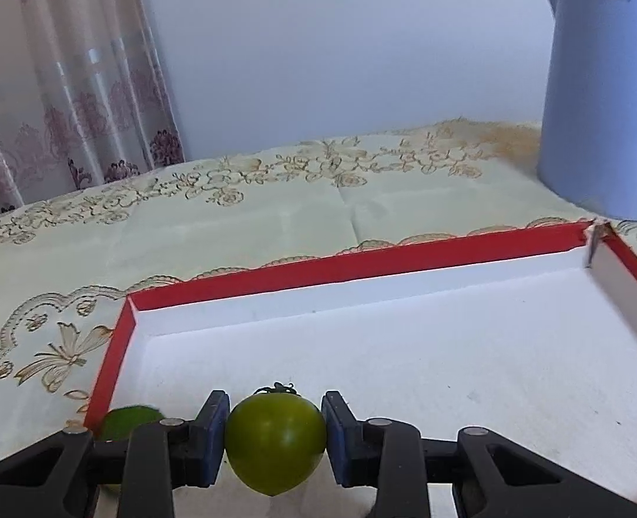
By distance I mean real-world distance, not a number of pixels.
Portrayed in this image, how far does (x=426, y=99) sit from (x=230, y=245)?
881 mm

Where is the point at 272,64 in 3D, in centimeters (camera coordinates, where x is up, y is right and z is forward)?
(50.2, -10.7, 105.2)

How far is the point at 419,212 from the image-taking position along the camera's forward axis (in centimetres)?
36.0

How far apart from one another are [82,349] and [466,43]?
41.49 inches

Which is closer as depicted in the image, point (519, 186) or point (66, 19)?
point (519, 186)

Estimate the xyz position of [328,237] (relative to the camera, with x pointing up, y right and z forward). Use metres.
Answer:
(0.016, 0.008, 0.343)

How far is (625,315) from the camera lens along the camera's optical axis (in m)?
0.23

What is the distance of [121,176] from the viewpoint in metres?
1.08

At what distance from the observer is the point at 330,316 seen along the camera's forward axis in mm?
261

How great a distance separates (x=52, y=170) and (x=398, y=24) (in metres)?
0.88

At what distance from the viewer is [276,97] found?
1.10 m

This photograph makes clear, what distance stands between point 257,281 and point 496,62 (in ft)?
3.31

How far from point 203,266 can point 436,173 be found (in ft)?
0.80

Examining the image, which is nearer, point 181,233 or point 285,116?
point 181,233

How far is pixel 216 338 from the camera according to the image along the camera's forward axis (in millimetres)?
254

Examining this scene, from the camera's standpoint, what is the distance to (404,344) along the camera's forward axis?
0.24m

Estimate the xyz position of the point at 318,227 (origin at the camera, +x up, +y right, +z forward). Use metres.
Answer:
(0.025, 0.000, 0.355)

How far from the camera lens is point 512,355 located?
0.22 meters

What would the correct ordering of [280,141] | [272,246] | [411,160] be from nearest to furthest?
1. [272,246]
2. [411,160]
3. [280,141]

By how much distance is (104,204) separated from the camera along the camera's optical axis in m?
0.45

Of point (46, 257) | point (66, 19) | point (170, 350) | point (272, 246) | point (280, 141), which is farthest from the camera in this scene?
point (280, 141)

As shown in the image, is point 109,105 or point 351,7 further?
point 109,105

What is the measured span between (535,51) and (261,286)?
106.1 centimetres
